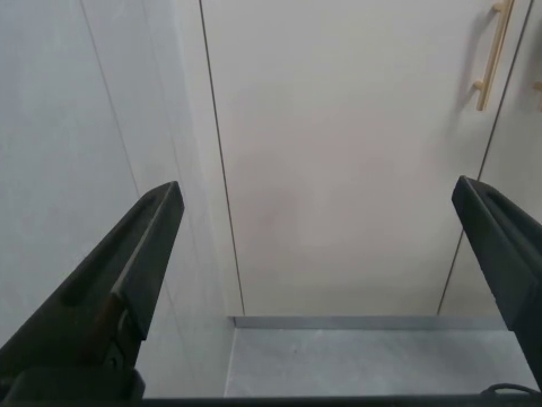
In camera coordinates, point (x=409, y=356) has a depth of 29.2 inches.
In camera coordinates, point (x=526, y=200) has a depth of 22.7 inches.
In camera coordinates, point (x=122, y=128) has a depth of 13.2 inches.
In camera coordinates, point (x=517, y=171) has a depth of 21.6 inches.
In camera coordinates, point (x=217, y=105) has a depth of 20.4 inches.
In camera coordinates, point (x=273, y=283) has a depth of 27.8 inches.
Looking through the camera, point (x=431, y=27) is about 17.7 inches away.
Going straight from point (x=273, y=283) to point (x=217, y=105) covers 14.0 inches.
